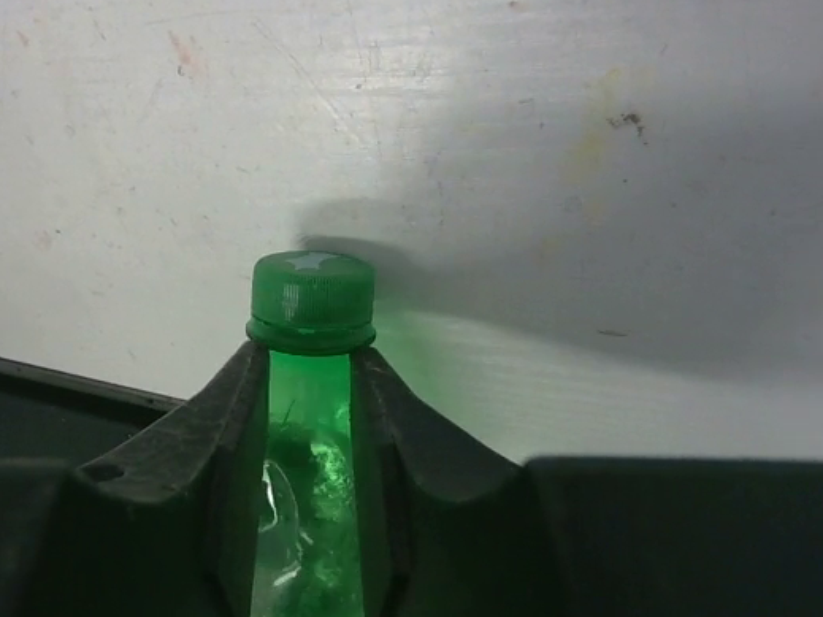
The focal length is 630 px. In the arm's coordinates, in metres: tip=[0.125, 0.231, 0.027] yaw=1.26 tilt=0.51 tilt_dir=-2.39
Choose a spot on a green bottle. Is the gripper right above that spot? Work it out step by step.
Green bottle: pixel (313, 305)
Going straight down, the gripper lands at: (311, 355)
Gap right in the image ~ 0.002 m
Gap up in the image ~ 0.017 m
Image right, in the arm's axes = (cos(yaw), sin(yaw)) = (cos(1.26), sin(1.26)) = (0.306, 0.952)
Image up, in the arm's axes = (-sin(yaw), cos(yaw)) = (-0.952, 0.306)
Move = gap right * image right + gap up * image up = 0.002 * (0.306, 0.952) + 0.017 * (-0.952, 0.306) = (-0.016, 0.007) m
Goal = tip + move = (0.125, 0.231) + (-0.016, 0.007) = (0.109, 0.238) m
Distance to move = sqrt((-0.016)**2 + 0.007**2) = 0.017 m
Lined up (within 0.02 m)? 0.017 < 0.02, so yes
